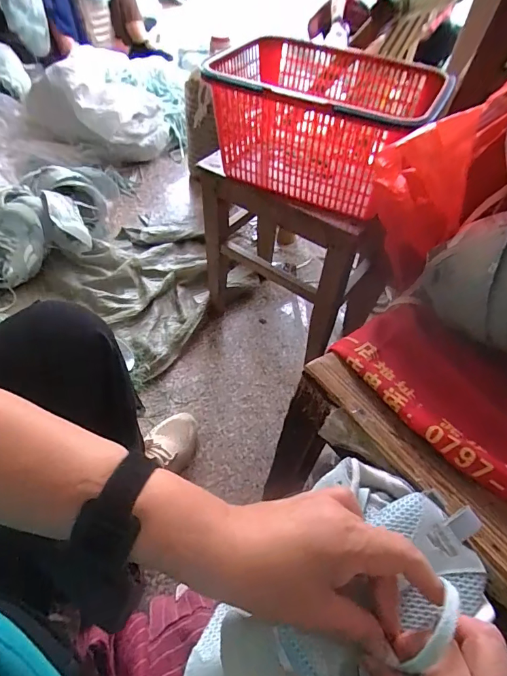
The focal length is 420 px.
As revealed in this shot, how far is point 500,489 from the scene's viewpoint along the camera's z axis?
34.7 centimetres

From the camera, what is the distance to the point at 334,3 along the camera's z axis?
177.3 centimetres

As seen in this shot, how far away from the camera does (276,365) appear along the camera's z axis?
0.989 meters

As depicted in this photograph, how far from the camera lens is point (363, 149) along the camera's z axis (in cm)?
57.1

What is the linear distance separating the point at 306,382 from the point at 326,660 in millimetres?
232

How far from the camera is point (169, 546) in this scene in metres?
0.239

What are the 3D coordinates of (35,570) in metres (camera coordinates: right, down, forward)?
(-0.211, 0.225, 0.404)

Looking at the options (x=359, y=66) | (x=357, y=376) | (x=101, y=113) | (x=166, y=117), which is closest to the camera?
(x=357, y=376)

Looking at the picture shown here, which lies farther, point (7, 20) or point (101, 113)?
point (7, 20)

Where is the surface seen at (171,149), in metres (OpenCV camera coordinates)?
(-0.304, -0.700, 1.548)

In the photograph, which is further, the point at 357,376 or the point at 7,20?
the point at 7,20

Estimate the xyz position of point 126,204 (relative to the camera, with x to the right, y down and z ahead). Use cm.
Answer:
(-40.8, -43.0, 134.3)

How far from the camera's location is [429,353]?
16.93 inches

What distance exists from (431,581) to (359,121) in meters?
0.524

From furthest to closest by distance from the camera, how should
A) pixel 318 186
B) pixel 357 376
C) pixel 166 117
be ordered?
1. pixel 166 117
2. pixel 318 186
3. pixel 357 376

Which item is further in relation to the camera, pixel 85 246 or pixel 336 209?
pixel 85 246

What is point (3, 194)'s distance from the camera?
3.465 feet

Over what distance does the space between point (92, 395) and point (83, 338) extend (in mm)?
69

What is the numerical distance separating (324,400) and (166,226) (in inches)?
39.59

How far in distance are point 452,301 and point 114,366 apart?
0.361 metres

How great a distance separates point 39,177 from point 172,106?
0.629m

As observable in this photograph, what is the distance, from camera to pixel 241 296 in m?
1.095

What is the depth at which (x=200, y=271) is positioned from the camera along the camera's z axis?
1.115 meters
